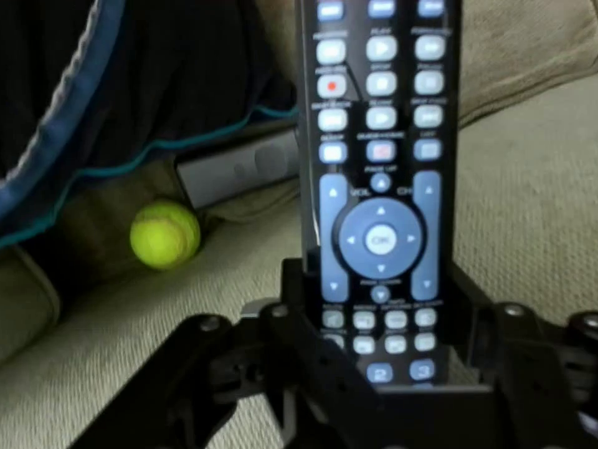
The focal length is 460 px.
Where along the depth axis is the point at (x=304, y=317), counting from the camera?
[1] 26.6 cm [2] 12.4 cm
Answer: 2
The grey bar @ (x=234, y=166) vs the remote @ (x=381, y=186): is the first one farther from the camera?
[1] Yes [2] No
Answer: 1
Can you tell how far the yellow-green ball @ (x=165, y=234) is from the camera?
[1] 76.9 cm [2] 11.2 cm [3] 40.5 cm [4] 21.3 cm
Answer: 3
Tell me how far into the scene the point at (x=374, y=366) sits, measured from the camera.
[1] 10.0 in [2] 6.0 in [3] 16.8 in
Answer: 2
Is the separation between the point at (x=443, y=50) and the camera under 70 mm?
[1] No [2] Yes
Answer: 1
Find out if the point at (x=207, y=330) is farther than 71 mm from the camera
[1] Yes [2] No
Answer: 1
